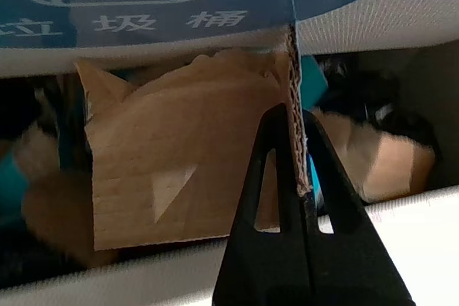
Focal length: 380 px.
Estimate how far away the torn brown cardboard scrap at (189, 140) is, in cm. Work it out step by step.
Real size ≈ 6.2 cm
Endpoints: (183, 67), (198, 238)
Apparent size = sqrt((198 - 183)^2 + (238 - 67)^2) = 172 px
Distance from the camera = focal length * real size / apparent size = 380 * 6.2 / 172 = 13.7 cm
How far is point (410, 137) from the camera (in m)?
0.208
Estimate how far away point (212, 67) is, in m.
0.141
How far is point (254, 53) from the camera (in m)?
0.141
